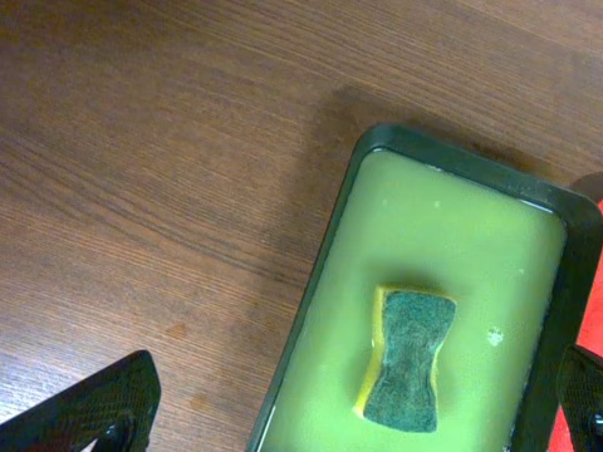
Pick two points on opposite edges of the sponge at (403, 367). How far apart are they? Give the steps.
Real size ≈ 9.2 cm
Opposite edges: (394, 426), (416, 290)
Apparent size = sqrt((416 - 394)^2 + (426 - 290)^2) = 138 px
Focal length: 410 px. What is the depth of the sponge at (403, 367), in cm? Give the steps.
Distance = focal length * real size / apparent size = 410 * 9.2 / 138 = 27.3 cm
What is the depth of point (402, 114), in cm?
32.7
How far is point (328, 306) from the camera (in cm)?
29.8
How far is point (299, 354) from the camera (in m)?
0.292
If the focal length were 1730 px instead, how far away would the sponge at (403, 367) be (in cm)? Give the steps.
Distance = focal length * real size / apparent size = 1730 * 9.2 / 138 = 115.3 cm
